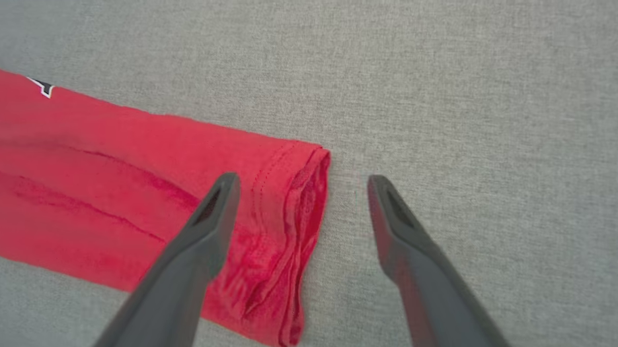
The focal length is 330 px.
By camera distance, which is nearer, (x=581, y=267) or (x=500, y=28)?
(x=581, y=267)

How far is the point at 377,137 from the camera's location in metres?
0.186

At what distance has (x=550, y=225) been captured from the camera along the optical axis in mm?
162

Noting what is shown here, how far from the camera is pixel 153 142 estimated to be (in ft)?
0.604

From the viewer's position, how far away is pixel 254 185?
15.4 cm

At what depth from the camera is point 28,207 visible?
0.742ft

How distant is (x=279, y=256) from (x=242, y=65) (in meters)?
0.126

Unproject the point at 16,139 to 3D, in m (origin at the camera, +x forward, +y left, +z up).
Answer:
(0.218, 0.212, 0.024)

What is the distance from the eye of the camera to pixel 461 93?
18.1 cm

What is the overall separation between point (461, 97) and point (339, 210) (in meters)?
0.092

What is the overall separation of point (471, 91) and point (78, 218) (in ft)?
0.858

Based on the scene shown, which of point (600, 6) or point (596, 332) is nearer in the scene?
point (596, 332)

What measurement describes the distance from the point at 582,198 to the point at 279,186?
147mm

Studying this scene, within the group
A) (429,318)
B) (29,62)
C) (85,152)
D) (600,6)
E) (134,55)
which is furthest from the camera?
(29,62)

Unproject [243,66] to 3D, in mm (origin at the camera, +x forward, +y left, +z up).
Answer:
(213, 44, 72)

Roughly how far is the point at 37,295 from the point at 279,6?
0.274 metres

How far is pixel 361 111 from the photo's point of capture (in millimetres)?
190

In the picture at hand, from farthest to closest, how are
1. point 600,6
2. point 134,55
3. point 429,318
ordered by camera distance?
point 134,55
point 600,6
point 429,318

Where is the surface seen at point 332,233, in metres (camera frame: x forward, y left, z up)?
(0.183, -0.012, -0.033)

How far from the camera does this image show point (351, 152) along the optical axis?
18.7 cm

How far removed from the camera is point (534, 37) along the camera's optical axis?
0.591 feet

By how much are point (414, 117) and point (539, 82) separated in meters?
0.067
